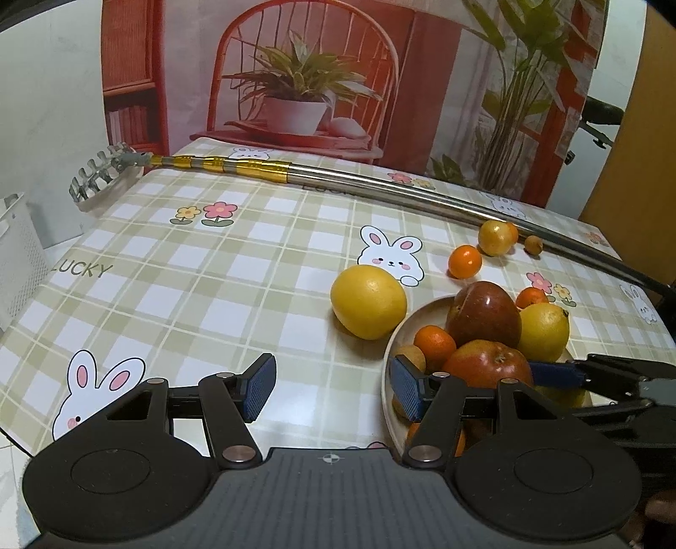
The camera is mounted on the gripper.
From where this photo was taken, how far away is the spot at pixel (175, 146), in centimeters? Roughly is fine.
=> That's 65 cm.
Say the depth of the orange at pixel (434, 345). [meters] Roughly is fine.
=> The camera is 0.21 m from the orange at pixel (434, 345).
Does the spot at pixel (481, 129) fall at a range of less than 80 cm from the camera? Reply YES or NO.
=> YES
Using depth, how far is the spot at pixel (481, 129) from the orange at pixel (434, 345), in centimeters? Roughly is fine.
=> 64 cm or so.
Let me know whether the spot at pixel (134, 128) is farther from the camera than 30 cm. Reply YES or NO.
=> YES
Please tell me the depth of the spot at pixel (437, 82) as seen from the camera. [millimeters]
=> Looks like 552 mm.
